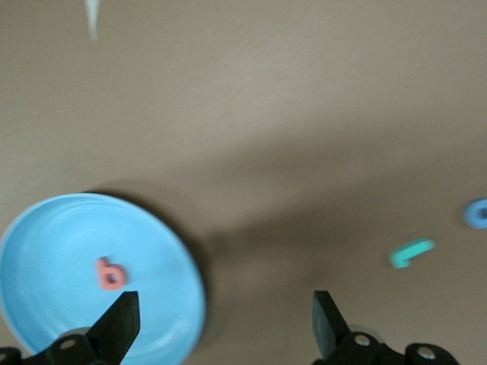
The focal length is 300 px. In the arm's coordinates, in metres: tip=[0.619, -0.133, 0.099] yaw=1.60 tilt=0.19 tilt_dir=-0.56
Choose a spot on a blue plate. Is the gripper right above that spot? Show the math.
Blue plate: at (55, 243)
Where the gripper would land: (246, 226)
Gap right in the picture ≈ -0.186 m
Gap up in the picture ≈ -0.019 m
Picture right, in the arm's axes = (cos(yaw), sin(yaw)) = (cos(1.60), sin(1.60)) = (-0.029, 1.000)
Picture up, in the arm's axes = (-sin(yaw), cos(yaw)) = (-1.000, -0.029)
Move = gap right × picture right + gap up × picture up = -0.186 × (-0.029, 1.000) + (-0.019) × (-1.000, -0.029) = (0.024, -0.185) m
New position = tip + move = (0.619, -0.133) + (0.024, -0.185) = (0.643, -0.318) m
Distance to move = √(0.024² + (-0.185)²) = 0.187 m
Lined up (within 0.02 m)? 0.187 ≥ 0.02, so no
